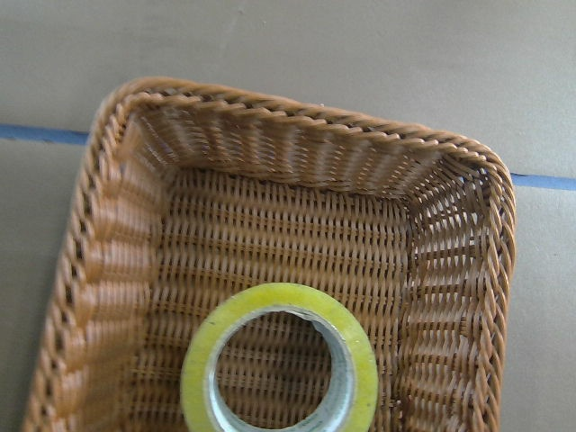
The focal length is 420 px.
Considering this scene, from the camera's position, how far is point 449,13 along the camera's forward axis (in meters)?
0.34

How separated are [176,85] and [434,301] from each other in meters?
0.21

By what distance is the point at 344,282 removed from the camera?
29.2cm

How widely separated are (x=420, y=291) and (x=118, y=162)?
0.683 feet

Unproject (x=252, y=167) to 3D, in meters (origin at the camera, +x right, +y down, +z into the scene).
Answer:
(-0.024, -0.034, 0.284)

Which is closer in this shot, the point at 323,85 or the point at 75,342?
the point at 75,342

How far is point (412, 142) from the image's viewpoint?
0.25m

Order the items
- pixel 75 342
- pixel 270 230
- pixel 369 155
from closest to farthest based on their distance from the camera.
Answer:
pixel 75 342 → pixel 369 155 → pixel 270 230

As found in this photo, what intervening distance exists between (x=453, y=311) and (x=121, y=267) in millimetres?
204

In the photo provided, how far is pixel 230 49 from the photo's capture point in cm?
31.5

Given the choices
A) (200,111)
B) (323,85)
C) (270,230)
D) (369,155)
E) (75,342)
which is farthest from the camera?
(323,85)

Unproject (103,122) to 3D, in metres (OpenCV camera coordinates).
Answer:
(-0.101, -0.052, 0.228)

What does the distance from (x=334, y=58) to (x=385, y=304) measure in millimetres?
191

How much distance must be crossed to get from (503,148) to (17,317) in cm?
36.8

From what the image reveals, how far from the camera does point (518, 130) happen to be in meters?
0.34

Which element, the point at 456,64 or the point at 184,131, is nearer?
the point at 184,131

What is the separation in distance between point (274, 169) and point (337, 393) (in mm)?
150

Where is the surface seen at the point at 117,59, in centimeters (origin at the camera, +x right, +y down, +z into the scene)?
(-12.3, -11.4, 30.2)

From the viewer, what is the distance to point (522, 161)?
0.33m

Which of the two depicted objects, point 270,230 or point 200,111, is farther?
point 270,230

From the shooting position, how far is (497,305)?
24.2 centimetres

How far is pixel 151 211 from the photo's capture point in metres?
0.27

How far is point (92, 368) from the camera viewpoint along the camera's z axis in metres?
0.23
